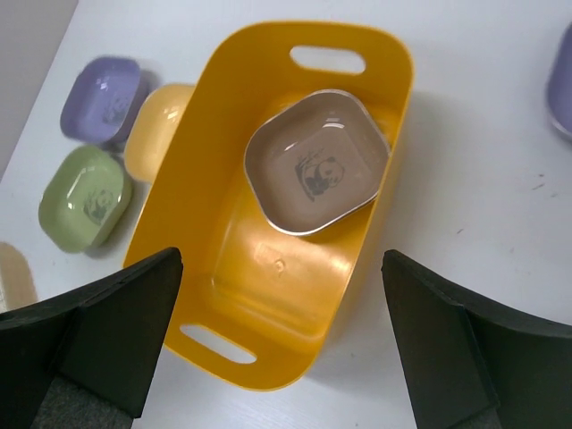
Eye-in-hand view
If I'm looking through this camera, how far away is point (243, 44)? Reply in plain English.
The camera is separated from point (243, 44) by 355 mm.
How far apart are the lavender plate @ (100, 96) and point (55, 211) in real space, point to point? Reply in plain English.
The vector from the lavender plate @ (100, 96) to point (55, 211) has a length of 199 mm.
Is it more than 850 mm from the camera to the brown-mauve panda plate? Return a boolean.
False
